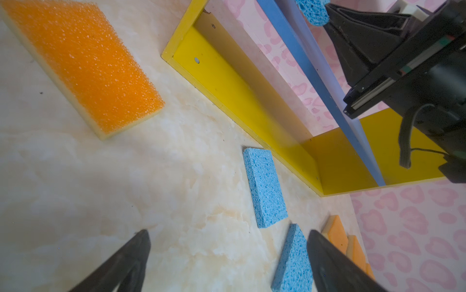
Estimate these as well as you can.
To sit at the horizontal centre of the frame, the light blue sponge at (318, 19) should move left.
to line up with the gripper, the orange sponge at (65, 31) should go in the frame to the right.
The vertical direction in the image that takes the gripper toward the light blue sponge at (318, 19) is up.
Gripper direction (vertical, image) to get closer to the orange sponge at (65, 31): up.
